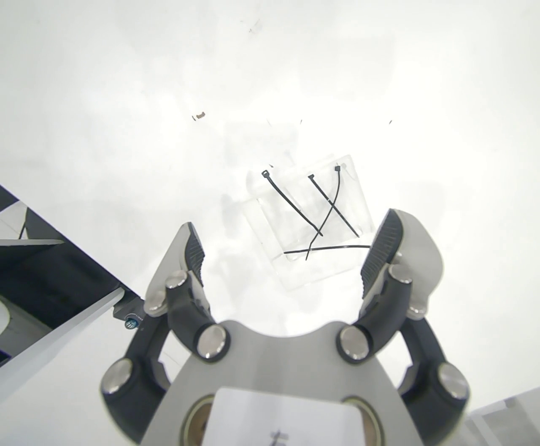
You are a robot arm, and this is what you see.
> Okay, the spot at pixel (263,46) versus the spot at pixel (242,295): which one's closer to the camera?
The spot at pixel (263,46)
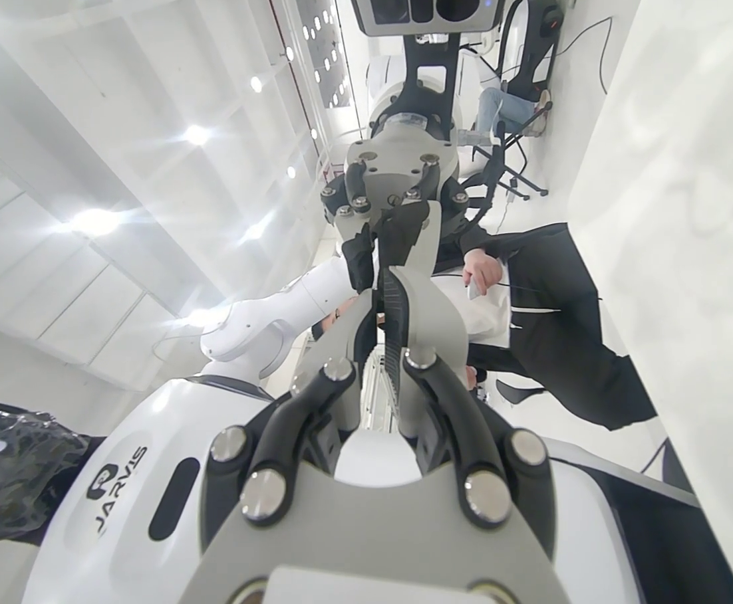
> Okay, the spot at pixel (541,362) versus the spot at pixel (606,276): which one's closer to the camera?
The spot at pixel (606,276)
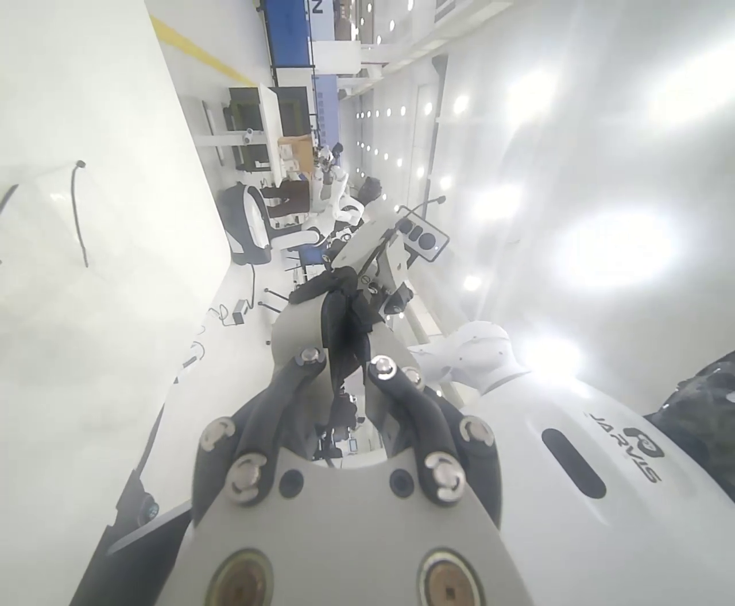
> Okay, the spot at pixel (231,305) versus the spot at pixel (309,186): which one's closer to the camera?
The spot at pixel (231,305)
